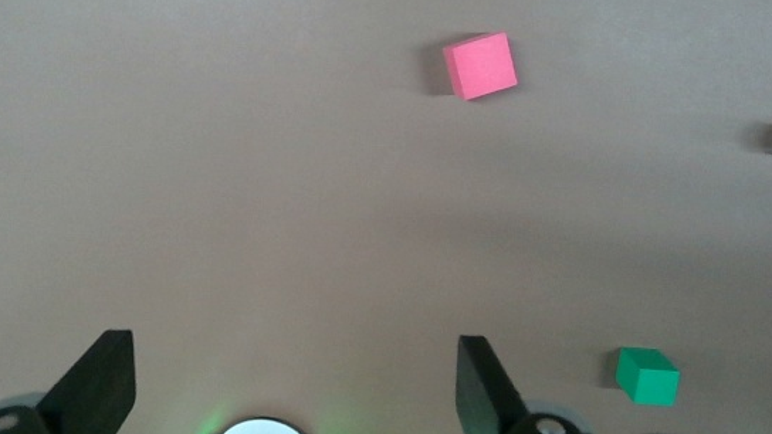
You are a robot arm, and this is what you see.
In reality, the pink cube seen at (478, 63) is 6.7 cm wide.
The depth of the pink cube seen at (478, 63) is 60.3 cm.
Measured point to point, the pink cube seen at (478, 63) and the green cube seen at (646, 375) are 44.7 cm apart.
